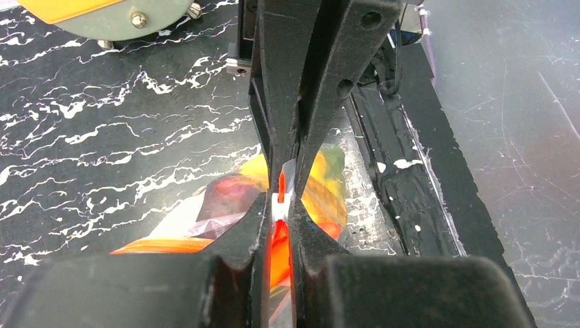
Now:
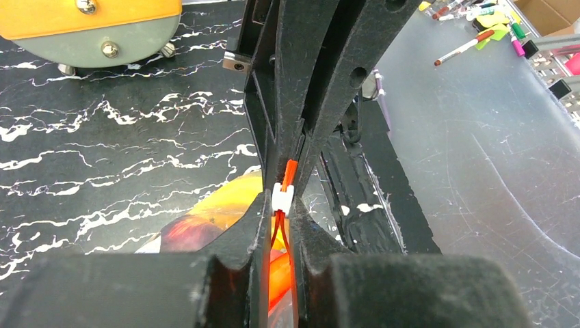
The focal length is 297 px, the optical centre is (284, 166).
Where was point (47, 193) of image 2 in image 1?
[106, 163]
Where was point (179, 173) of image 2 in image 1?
[216, 138]
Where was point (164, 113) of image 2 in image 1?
[197, 79]
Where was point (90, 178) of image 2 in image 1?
[139, 147]
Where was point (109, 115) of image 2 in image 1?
[148, 85]
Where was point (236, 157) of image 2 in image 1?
hidden
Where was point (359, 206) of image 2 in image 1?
[396, 163]
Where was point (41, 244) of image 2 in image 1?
[108, 207]
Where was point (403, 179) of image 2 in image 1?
[447, 131]
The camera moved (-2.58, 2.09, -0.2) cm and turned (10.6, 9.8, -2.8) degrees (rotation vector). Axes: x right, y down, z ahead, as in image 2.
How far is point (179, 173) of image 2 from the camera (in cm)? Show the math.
Match in image 1: (216, 138)
Lens distortion: small
Without the rotation = (216, 138) rotated by (-10.6, -9.8, 2.8) degrees = (160, 188)
Parallax in x = 160 - 179 = -19 px
Pixels from centre = 160 - 284 = -124 px
Depth = (focal length * move right - pixels from centre * move ahead) / parallax = (297 * (-2.58) - (-124) * (-0.2)) / (-19) = (-766.26 - 24.8) / (-19) = -791.06 / (-19) = 41.6 cm
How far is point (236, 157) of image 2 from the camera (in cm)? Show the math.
Match in image 1: hidden, so can't triangulate
Estimated depth: about 43.9 cm
